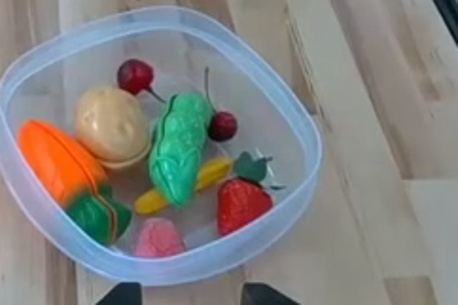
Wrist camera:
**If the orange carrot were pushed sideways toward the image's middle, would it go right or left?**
right

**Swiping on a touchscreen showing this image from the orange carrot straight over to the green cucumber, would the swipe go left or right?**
right

